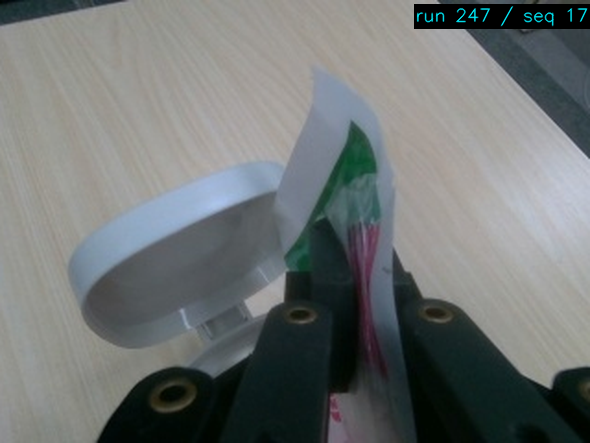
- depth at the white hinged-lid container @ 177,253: 0.11 meters
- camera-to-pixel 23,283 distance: 0.26 meters
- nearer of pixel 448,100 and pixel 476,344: pixel 476,344
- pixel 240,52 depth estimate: 0.38 meters
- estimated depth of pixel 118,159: 0.31 meters
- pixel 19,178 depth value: 0.29 meters
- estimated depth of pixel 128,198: 0.30 meters
